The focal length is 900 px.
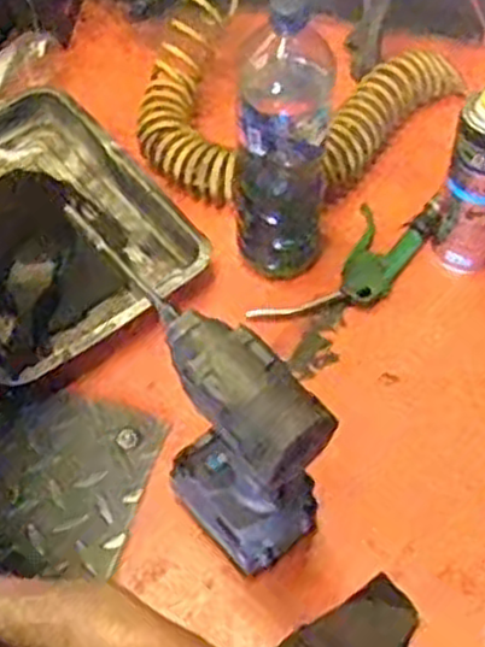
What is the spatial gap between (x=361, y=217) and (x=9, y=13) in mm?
496

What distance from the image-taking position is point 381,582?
0.757 meters

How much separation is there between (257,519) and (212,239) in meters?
0.326

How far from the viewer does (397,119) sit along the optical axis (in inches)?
39.80

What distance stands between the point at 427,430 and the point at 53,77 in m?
0.596

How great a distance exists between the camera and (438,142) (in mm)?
1001

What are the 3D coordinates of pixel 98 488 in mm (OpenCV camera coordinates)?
(-127, 143, 806)

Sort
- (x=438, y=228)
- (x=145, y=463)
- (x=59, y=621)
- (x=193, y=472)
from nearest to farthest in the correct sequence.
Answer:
(x=59, y=621) → (x=193, y=472) → (x=145, y=463) → (x=438, y=228)

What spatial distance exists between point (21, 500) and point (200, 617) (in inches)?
7.22

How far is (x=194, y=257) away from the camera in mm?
909

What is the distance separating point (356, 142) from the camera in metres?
0.971

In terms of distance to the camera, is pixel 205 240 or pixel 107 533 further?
pixel 205 240

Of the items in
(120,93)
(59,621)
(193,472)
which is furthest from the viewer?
(120,93)

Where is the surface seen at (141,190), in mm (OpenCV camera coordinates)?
(-109, -143, 959)

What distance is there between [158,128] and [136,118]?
0.147 ft

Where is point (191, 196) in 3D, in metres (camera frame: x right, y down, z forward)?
(-0.055, -0.136, 0.958)

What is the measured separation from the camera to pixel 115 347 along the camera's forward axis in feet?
2.807

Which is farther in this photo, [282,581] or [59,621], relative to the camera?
[282,581]

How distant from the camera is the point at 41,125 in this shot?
1003 millimetres

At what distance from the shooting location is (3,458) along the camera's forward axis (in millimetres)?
809

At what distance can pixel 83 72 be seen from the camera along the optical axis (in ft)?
3.461

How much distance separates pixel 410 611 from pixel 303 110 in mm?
417
